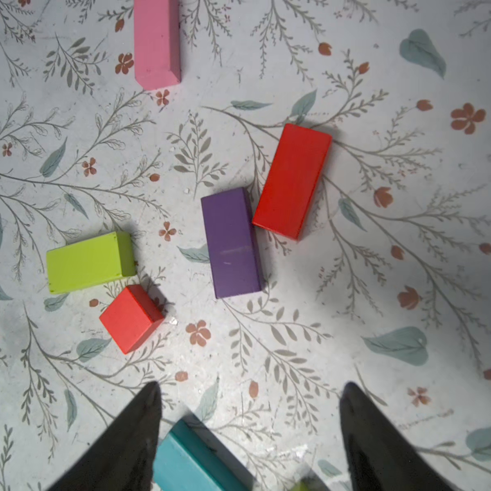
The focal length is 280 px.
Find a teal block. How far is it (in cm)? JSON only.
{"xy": [190, 461], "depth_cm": 16.2}
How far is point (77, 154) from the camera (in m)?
0.21
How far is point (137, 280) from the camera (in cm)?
19.5
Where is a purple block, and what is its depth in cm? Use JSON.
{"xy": [232, 242], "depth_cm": 16.7}
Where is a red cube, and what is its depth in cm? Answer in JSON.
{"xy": [131, 318], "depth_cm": 17.8}
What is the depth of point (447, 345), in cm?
15.0
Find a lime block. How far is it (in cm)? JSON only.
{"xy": [90, 262], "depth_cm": 18.7}
